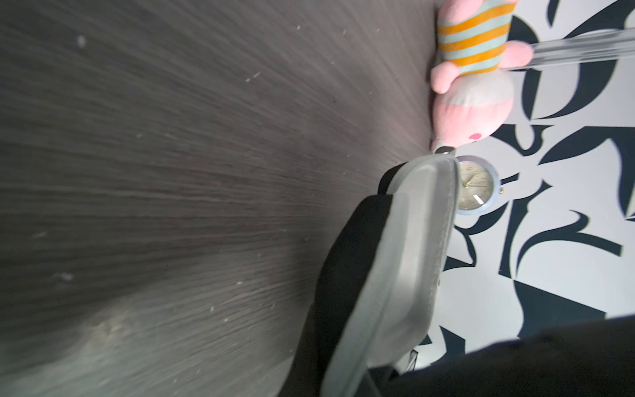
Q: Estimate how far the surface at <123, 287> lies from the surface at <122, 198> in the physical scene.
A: A string stretched from the surface at <122, 198> to the surface at <123, 287> would measure 3.2 cm.
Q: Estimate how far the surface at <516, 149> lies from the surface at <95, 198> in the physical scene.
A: A string stretched from the surface at <95, 198> to the surface at <516, 149> would measure 69.6 cm.
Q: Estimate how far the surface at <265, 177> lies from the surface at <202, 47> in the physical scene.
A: A string stretched from the surface at <202, 47> to the surface at <265, 177> would measure 6.1 cm.
